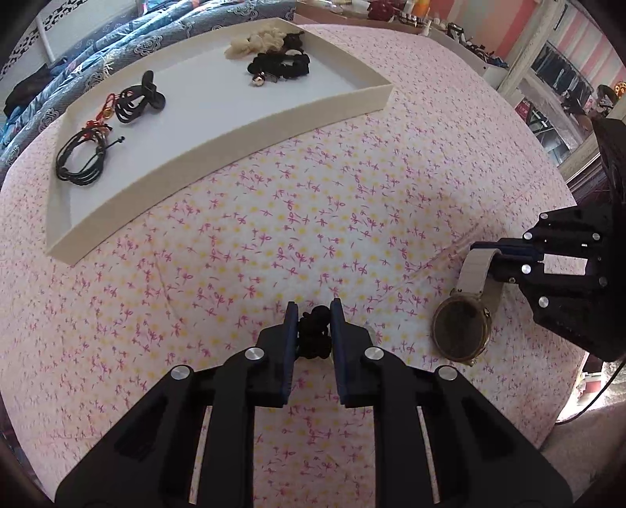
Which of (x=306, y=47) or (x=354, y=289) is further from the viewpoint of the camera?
(x=306, y=47)

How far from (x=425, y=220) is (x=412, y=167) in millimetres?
51

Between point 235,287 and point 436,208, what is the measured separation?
16.3 cm

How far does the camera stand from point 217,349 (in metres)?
0.126

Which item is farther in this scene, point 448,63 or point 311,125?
point 448,63

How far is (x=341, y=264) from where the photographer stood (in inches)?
6.01

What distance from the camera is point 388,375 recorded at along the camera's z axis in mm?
65

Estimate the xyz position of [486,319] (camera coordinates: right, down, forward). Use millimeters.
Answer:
(101, 41, 110)

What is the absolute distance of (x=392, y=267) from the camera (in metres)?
0.156

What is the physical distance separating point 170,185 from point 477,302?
0.699ft

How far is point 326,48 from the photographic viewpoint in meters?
0.215

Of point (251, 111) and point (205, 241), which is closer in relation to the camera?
point (205, 241)

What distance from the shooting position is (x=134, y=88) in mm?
148

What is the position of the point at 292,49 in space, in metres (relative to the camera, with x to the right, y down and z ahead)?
(-0.026, -0.257, 0.231)

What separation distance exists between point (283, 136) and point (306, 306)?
129 mm

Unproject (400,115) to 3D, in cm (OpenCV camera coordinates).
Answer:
(9.2, -14.1, 21.5)

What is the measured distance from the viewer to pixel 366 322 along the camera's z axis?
0.464 ft

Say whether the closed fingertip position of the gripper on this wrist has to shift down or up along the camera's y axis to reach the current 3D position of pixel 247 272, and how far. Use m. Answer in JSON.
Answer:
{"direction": "up", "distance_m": 0.020}

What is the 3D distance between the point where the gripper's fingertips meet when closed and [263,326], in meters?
0.031

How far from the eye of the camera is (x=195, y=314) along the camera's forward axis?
0.131 m

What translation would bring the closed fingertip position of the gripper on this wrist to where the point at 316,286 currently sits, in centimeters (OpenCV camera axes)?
(0.2, -1.2, 1.5)

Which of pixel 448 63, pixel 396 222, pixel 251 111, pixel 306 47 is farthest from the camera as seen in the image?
pixel 448 63

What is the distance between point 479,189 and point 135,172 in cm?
32.0

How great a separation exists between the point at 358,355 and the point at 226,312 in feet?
0.286

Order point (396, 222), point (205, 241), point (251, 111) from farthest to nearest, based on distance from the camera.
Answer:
1. point (251, 111)
2. point (396, 222)
3. point (205, 241)

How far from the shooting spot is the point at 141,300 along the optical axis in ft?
0.420

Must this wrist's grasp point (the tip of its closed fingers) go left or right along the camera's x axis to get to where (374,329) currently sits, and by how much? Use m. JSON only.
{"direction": "right", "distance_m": 0.038}
